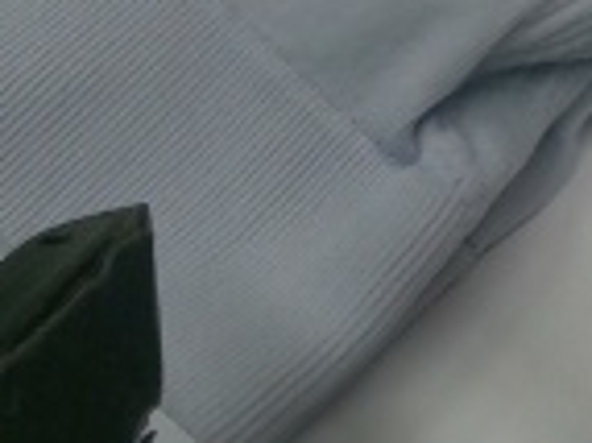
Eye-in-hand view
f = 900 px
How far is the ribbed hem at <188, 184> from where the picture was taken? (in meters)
0.174 meters
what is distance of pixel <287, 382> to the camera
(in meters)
0.152 meters
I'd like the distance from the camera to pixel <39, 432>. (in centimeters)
7.4 centimeters
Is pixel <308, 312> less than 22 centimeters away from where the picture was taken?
yes
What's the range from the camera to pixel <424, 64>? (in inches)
6.8 inches
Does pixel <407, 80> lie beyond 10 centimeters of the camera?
yes
